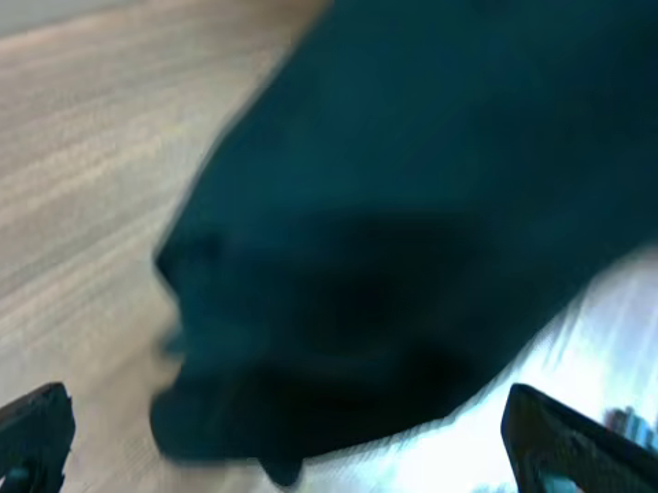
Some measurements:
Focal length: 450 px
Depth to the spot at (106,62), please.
44.0 cm.

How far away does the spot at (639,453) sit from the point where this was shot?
6.8 cm.

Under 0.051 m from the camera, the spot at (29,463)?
No.

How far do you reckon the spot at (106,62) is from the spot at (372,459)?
46.2 cm.

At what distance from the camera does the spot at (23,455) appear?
7.4 cm.

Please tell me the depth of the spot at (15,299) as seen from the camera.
31.2 cm.

